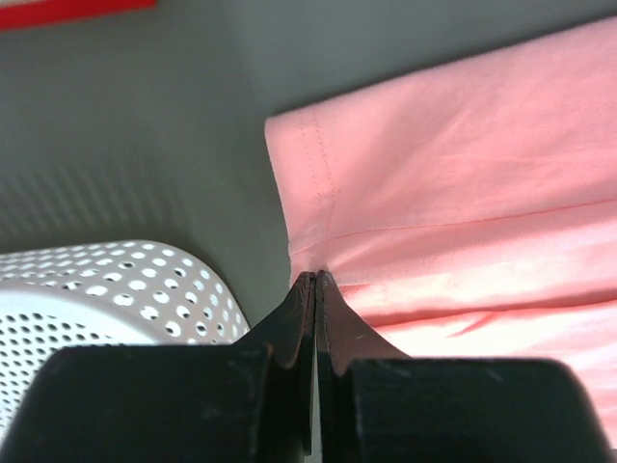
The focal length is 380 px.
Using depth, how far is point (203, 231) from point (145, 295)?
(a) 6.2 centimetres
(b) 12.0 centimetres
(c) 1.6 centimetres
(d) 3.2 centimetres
(a) 6.2 centimetres
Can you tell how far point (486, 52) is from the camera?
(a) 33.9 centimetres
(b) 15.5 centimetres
(b) 15.5 centimetres
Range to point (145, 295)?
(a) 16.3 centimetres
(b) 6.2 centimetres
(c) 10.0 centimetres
(a) 16.3 centimetres
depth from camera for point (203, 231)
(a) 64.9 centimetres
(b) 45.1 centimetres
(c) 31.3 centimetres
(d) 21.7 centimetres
(d) 21.7 centimetres
